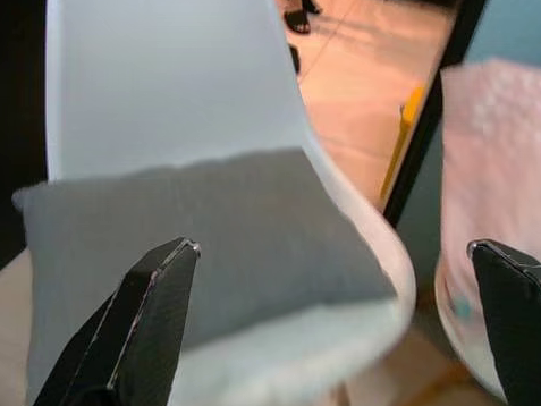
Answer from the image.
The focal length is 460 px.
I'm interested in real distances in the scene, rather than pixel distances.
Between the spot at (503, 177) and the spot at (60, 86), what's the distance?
57.6 cm

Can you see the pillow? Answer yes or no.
yes

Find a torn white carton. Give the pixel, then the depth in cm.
There isn't a torn white carton in this view.

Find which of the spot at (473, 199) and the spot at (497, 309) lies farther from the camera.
the spot at (473, 199)

